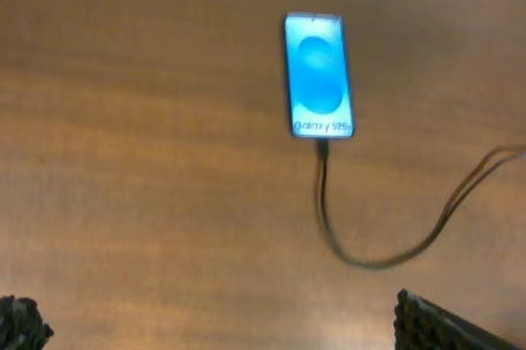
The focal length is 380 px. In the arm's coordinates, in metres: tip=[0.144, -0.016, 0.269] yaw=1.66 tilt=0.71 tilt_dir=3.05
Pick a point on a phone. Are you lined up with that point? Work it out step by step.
Phone: pixel (322, 119)
Where the gripper would land if it went straight down: (174, 287)
Error right in the image ≈ 0.161 m
Error up in the image ≈ 0.188 m
Image right, in the arm's axes = (cos(yaw), sin(yaw)) = (cos(1.66), sin(1.66)) = (-0.089, 0.996)
Image up, in the arm's axes = (-sin(yaw), cos(yaw)) = (-0.996, -0.089)
Move = error right × image right + error up × image up = 0.161 × (-0.089, 0.996) + 0.188 × (-0.996, -0.089) = (-0.202, 0.144) m
Goal = tip + move = (0.144, -0.016) + (-0.202, 0.144) = (-0.058, 0.128) m
Distance to move = √((-0.202)² + 0.144²) = 0.248 m
Lined up (within 0.02 m)? 0.248 ≥ 0.02, so no
